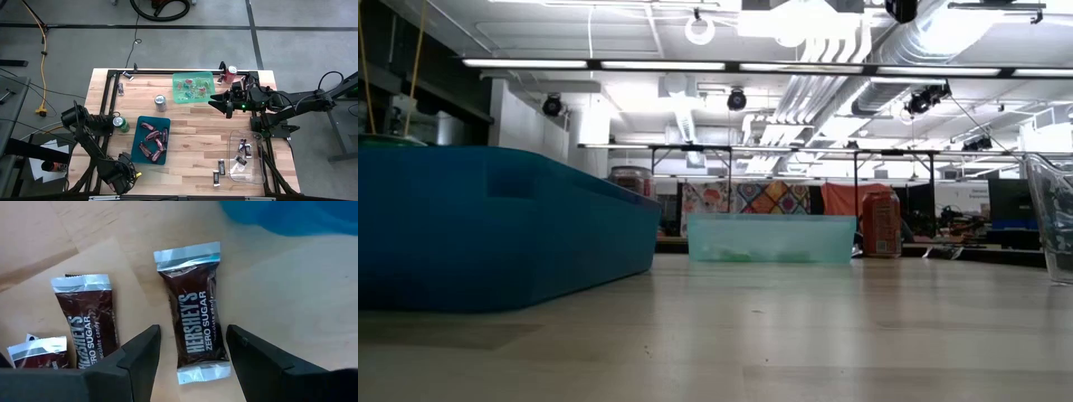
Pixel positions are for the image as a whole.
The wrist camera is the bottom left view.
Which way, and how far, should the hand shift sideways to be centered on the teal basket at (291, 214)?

Right: 4.3 cm

